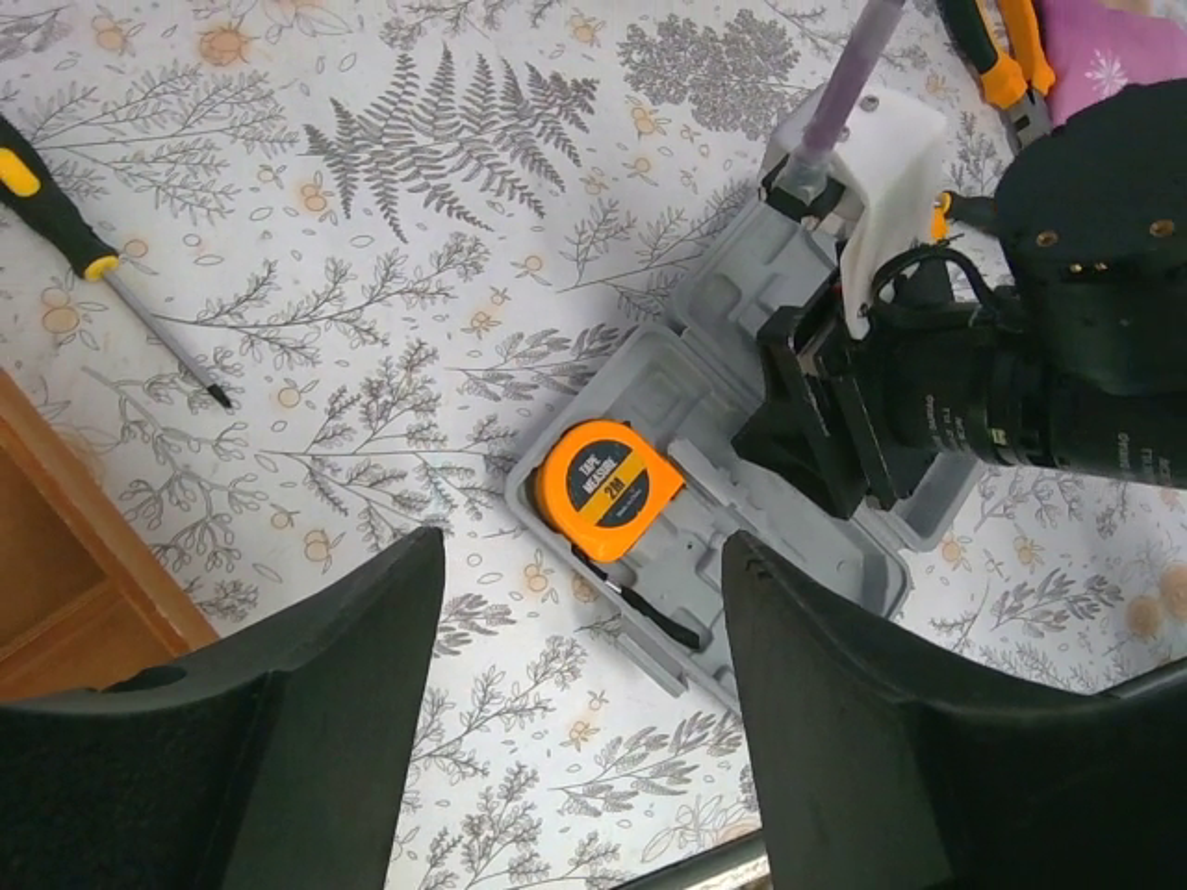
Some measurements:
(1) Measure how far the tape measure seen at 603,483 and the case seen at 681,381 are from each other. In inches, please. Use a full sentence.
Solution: The direct distance between the tape measure seen at 603,483 and the case seen at 681,381 works out to 2.8 in.
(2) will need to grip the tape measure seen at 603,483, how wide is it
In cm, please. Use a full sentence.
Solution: From the image, the width of the tape measure seen at 603,483 is estimated at 5.7 cm.
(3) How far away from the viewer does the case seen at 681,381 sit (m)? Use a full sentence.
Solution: Seen from the camera, the case seen at 681,381 lies at a depth of 0.364 m.
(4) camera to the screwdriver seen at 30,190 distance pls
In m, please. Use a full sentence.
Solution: The screwdriver seen at 30,190 is at a depth of 0.279 m.
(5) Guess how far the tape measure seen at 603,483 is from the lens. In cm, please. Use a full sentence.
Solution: From where the picture was taken, the tape measure seen at 603,483 is about 33.0 cm away.
